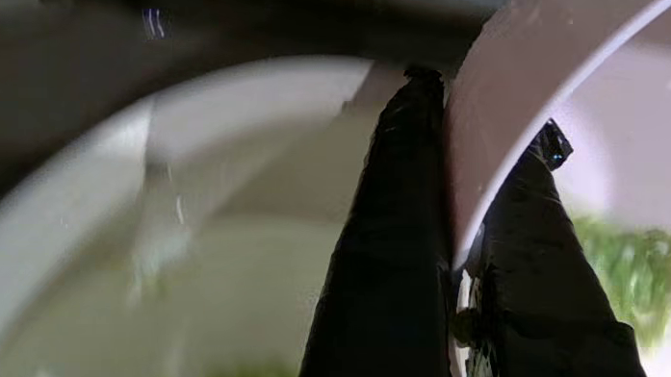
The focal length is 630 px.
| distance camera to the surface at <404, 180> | 4.0 inches |
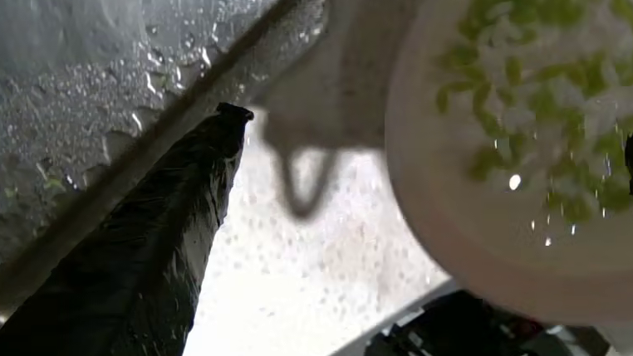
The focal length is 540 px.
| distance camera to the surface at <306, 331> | 9.3 inches |
